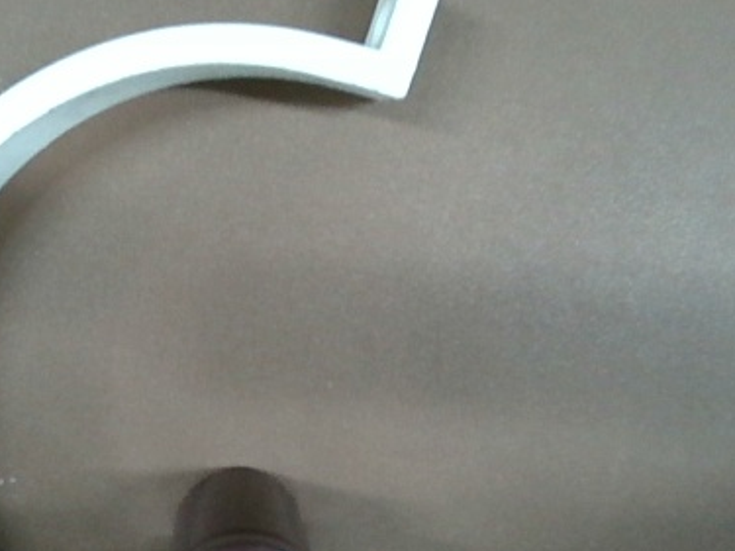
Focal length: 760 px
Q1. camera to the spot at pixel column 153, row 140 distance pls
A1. 161 millimetres

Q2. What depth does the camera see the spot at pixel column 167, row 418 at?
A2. 165 millimetres

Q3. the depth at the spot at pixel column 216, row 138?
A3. 164 millimetres

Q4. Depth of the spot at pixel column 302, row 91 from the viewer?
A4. 167 millimetres

